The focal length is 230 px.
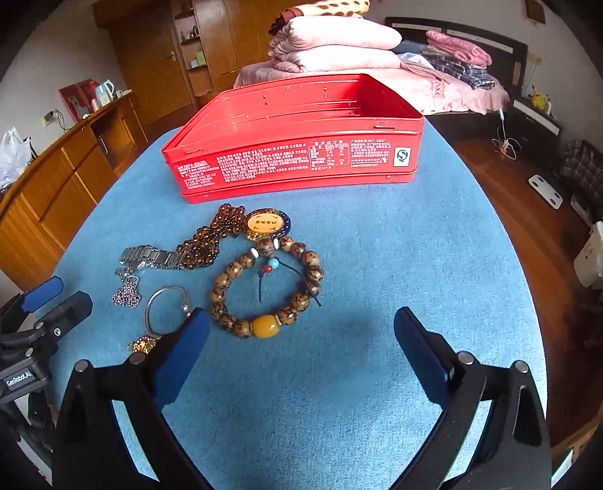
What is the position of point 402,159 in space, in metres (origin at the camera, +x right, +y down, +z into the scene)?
(0.091, -0.080, 0.186)

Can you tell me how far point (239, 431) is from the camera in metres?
0.096

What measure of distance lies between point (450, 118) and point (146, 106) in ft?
13.156

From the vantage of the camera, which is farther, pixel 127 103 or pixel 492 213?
pixel 127 103

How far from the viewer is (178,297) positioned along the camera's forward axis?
157 mm

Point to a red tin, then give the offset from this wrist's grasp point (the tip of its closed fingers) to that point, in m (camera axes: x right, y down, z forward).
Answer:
(294, 158), offset (-0.008, -0.112, 0.060)

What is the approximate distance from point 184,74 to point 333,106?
12.074 ft

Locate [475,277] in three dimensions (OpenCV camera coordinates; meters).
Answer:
(0.127, 0.022, 0.134)

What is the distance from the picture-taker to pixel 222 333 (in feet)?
0.446

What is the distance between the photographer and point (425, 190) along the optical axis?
196mm

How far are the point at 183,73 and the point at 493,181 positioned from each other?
3.981 meters

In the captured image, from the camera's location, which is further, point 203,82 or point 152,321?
point 203,82

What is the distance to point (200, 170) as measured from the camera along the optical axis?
0.639ft

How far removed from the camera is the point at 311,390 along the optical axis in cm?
10.9

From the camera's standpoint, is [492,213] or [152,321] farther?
[492,213]

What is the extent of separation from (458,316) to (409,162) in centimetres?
14.1

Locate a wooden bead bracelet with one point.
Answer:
(266, 326)

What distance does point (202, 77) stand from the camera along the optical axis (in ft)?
8.019

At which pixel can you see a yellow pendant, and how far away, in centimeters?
(264, 224), 18.0 centimeters

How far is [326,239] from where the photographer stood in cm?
17.3
